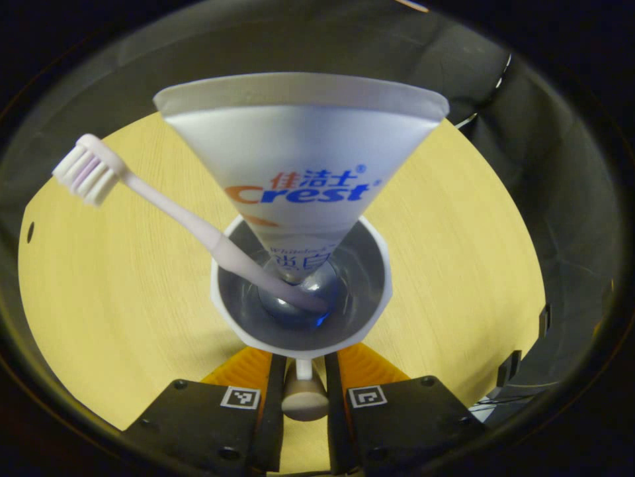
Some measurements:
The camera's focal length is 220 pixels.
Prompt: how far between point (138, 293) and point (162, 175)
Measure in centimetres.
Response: That's roughly 17.3 cm.

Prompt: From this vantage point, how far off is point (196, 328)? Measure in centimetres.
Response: Around 16.5 cm.

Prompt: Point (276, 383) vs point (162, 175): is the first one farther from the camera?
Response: No

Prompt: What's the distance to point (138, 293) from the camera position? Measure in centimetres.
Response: It's 16.2 cm away.

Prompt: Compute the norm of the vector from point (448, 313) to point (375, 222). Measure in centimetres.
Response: About 16.1 cm.

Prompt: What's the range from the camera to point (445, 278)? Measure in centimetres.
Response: I'd estimate 22.8 cm.

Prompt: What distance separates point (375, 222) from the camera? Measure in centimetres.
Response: Around 23.7 cm.

